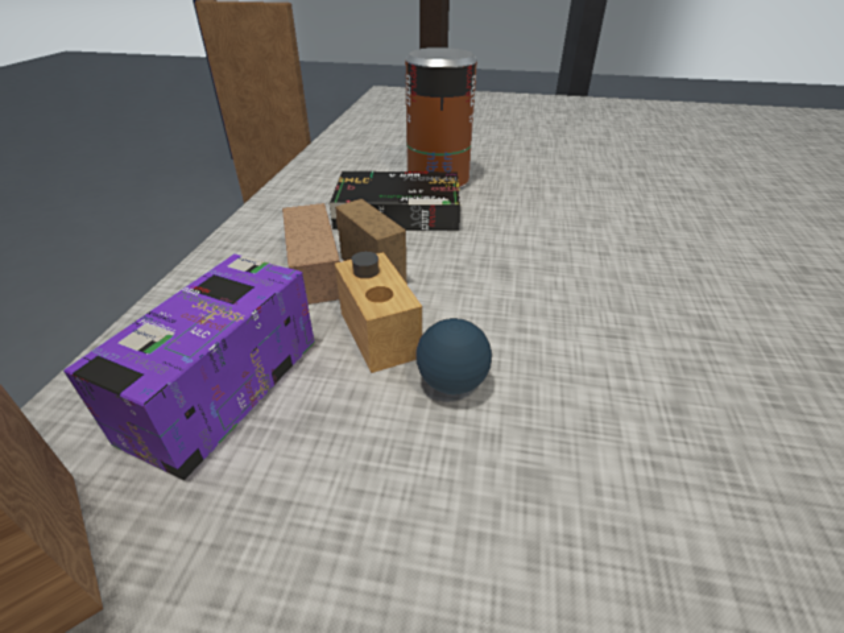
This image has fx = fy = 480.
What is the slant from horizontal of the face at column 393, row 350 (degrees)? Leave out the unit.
90
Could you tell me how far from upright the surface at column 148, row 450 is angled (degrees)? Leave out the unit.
0
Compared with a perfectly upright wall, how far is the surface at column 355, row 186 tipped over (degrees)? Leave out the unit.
90
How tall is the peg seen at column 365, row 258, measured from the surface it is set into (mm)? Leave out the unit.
9
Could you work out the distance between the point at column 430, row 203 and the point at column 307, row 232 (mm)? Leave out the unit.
113
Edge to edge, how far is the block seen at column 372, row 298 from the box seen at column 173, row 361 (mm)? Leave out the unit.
24
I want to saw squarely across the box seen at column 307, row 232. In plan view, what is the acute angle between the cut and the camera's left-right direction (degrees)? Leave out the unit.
16
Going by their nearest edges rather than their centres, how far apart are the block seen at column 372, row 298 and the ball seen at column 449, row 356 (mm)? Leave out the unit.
6
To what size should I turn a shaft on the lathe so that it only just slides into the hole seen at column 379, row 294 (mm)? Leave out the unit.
17
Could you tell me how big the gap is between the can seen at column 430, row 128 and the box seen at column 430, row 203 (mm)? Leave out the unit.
5
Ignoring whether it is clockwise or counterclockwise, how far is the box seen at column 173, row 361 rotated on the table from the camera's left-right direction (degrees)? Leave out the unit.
66
